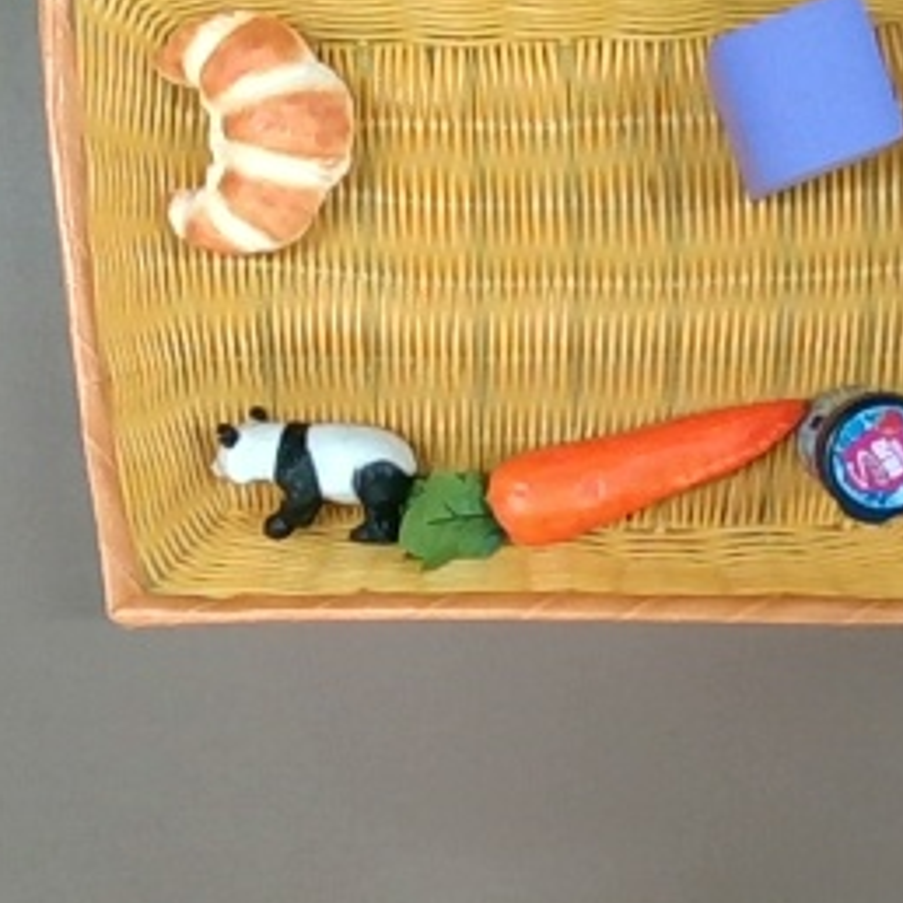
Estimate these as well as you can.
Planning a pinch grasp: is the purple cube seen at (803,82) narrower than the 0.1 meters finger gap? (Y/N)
Y.

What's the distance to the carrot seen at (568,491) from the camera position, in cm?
59.3 centimeters.

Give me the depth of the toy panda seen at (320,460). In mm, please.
597 millimeters.

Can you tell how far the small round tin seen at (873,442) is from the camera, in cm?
52.6 centimeters.

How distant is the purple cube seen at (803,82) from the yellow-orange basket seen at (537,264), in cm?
14.4 centimeters.

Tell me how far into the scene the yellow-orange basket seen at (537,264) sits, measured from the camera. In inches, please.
23.9 inches.

